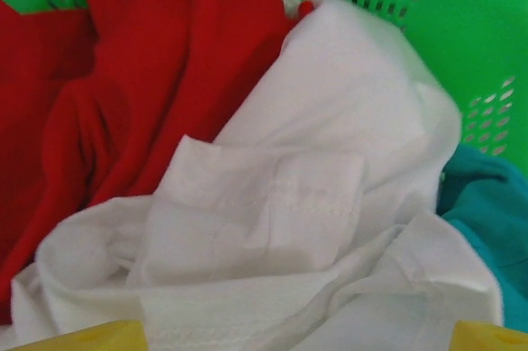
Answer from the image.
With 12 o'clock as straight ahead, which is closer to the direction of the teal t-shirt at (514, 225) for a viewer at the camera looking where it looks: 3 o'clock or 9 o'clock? 3 o'clock
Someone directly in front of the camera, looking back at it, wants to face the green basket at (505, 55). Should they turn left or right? left
